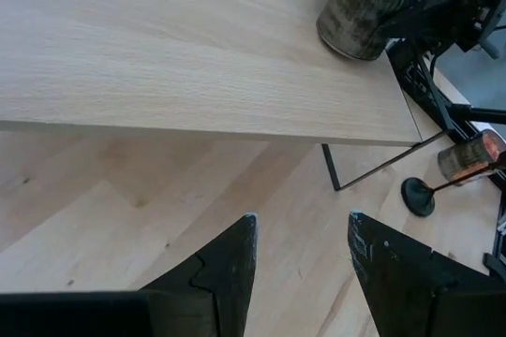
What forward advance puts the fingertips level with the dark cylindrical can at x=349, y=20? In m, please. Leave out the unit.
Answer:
0.218
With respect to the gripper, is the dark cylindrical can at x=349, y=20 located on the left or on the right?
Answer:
right
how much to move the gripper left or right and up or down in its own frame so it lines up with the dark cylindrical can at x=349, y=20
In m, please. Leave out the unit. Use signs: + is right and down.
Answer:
[0.062, -0.093]
